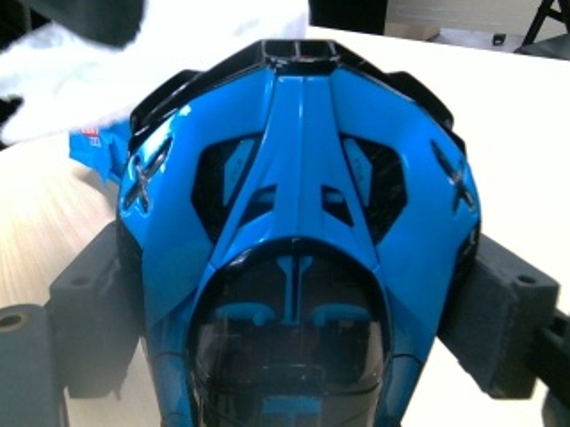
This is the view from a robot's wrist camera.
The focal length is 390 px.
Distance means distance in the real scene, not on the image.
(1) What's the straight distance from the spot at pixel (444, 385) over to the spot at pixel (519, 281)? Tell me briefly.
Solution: ~14.4 cm
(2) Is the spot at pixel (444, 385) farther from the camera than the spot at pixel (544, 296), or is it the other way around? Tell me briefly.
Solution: The spot at pixel (444, 385) is the farther one.
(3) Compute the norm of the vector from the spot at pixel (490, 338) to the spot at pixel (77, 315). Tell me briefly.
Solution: Straight line: 7.4 cm.
